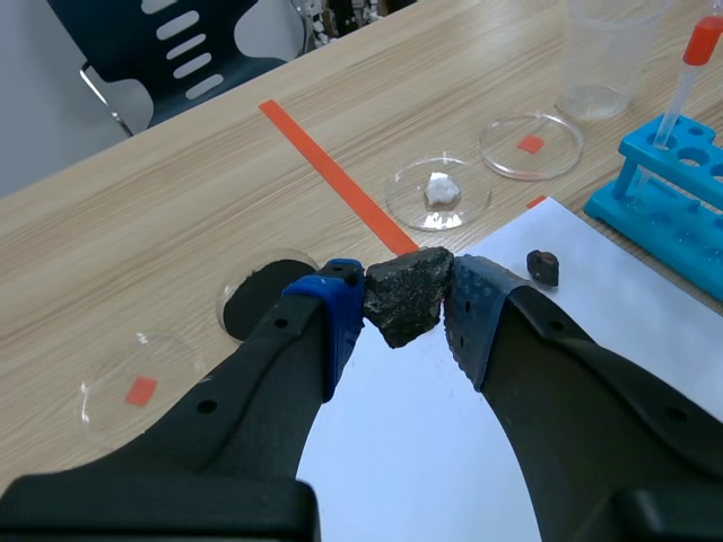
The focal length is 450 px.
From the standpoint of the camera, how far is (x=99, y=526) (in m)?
0.049

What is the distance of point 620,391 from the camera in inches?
3.06

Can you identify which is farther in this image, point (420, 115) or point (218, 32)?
point (218, 32)

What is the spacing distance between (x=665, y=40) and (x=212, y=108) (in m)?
0.519

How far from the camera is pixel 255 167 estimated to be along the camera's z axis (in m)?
0.458

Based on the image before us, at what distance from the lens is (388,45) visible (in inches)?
22.11

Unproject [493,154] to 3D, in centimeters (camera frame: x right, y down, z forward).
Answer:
(11.9, -11.7, 41.5)

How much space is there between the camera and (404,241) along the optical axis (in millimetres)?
369

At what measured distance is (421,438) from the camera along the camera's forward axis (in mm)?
274

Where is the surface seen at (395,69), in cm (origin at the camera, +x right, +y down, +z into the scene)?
(3.6, -25.0, 52.7)

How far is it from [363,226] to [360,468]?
0.199m

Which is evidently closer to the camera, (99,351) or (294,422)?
(294,422)

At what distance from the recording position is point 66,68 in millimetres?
945

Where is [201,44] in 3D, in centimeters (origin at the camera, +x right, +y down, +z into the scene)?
(-40.5, -58.1, 108.9)

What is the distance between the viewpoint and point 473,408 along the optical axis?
0.280 meters

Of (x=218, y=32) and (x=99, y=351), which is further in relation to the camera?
(x=218, y=32)

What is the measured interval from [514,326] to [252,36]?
6.035 ft

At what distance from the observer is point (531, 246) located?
346 mm

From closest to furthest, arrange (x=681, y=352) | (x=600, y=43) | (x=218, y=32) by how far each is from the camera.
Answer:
(x=681, y=352), (x=600, y=43), (x=218, y=32)

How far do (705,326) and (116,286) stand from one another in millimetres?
454

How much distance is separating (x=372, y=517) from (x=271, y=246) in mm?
231

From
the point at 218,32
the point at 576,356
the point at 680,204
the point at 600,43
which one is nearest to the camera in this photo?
the point at 576,356

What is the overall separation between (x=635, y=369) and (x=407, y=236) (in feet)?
0.963
